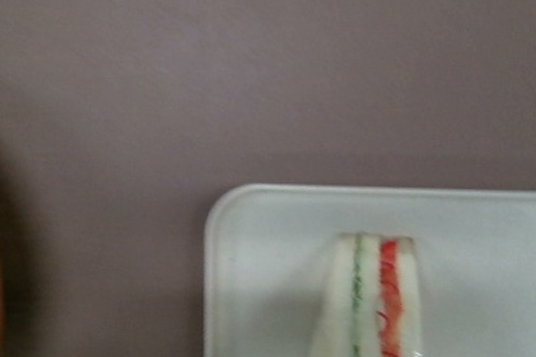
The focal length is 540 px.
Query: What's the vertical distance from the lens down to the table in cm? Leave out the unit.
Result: 35.0
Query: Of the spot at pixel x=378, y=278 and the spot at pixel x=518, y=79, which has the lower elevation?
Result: spot at pixel x=518, y=79
